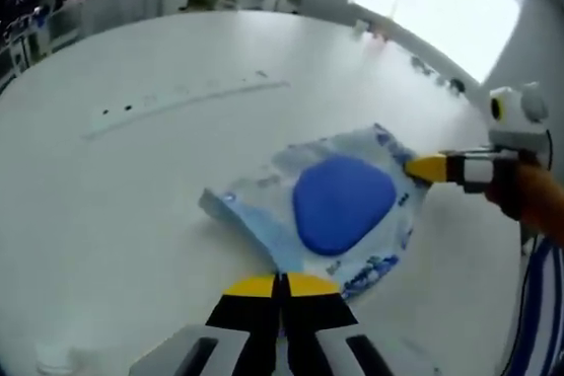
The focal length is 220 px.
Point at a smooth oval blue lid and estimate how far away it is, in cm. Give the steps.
Pixel: (342, 196)
Opposite edges: (305, 169), (367, 231)
Span in the image = √((367 - 305)² + (231 - 169)²) = 88 px
Physical span ≈ 7.1 cm
Depth = focal length · physical span / span in the image = 220 · 7.1 / 88 = 17.8 cm
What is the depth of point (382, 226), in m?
0.170
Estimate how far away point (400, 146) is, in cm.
21.6
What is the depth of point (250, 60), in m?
0.333
